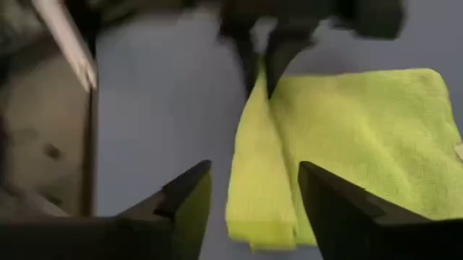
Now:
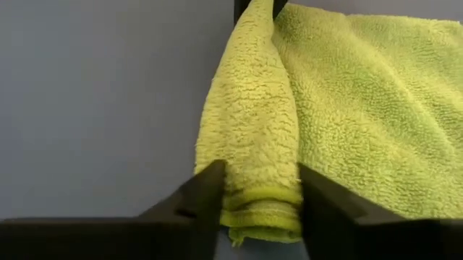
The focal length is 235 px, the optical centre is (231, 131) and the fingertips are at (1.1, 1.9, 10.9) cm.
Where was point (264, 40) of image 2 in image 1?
[262, 118]
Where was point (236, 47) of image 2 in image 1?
[242, 125]
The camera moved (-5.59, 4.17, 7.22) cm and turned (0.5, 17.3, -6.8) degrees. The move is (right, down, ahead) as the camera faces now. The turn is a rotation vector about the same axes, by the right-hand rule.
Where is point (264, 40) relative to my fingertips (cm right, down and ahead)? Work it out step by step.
Same point in image 1: (262, 118)
Lens distortion: small
With the camera's turn undone = (262, 118) rotated by (-0.5, -17.3, 6.8) degrees = (192, 120)
Disparity in y = 120 - 40 = 80 px
Pixels from centre = 120 - 131 = -11 px
Depth = (focal length * move down - pixels from centre * move ahead) / disparity = (235 * 4.17 - (-11) * 7.22) / 80 = (979.95 - (-79.42)) / 80 = 1059.37 / 80 = 13.2 cm
Right of the camera = (x - centre x) * depth / focal length = (264 - 231) * 13.2 / 235 = 1.9 cm
Down from the camera = (y - centre y) * depth / focal length = (40 - 131) * 13.2 / 235 = -5.1 cm
From the fingertips = (right, down, depth) - fingertips = (1.9, -5.1, 13.2) - (1.1, 1.9, 10.9) = (0.8, -7.0, 2.3) cm
If I closed now, would that point be between the fingertips? no
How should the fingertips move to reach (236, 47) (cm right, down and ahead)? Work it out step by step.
Same point in image 1: (242, 125)
Lens distortion: small
With the camera's turn undone = (242, 125) rotated by (-0.5, -17.3, 6.8) degrees = (170, 124)
Disparity in y = 124 - 47 = 77 px
Pixels from centre = 124 - 131 = -7 px
Depth = (focal length * move down - pixels from centre * move ahead) / disparity = (235 * 4.17 - (-7) * 7.22) / 77 = (979.95 - (-50.54)) / 77 = 1030.49 / 77 = 13.4 cm
Right of the camera = (x - centre x) * depth / focal length = (236 - 231) * 13.4 / 235 = 0.3 cm
Down from the camera = (y - centre y) * depth / focal length = (47 - 131) * 13.4 / 235 = -4.8 cm
From the fingertips = (right, down, depth) - fingertips = (0.3, -4.8, 13.4) - (1.1, 1.9, 10.9) = (-0.8, -6.7, 2.5) cm
If I closed now, would that point be between the fingertips? no
